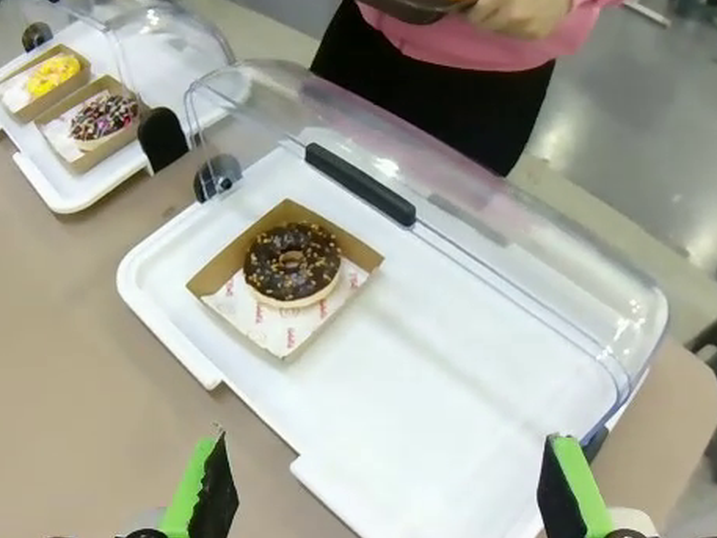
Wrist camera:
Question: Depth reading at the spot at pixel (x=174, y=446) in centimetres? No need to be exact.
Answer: It's about 46 centimetres away.

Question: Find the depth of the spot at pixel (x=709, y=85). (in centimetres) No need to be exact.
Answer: Approximately 232 centimetres.

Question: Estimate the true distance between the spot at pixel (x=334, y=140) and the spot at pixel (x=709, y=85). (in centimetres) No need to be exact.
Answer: That's roughly 272 centimetres.

